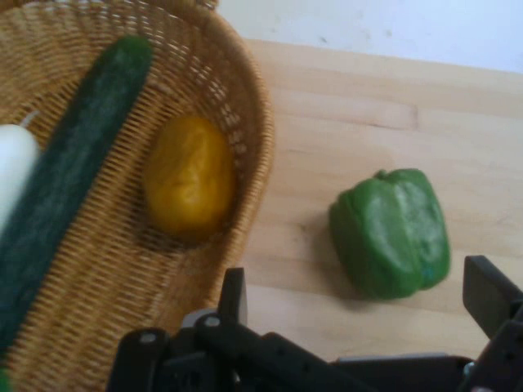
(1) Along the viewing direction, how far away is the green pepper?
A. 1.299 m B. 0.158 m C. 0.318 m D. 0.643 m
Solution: C. 0.318 m
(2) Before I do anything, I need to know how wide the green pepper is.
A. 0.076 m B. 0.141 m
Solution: A. 0.076 m
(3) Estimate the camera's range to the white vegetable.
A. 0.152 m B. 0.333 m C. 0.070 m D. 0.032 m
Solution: B. 0.333 m
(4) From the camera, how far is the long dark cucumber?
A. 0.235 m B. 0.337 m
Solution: B. 0.337 m
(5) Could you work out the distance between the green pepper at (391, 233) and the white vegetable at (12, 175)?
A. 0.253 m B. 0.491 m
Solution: A. 0.253 m
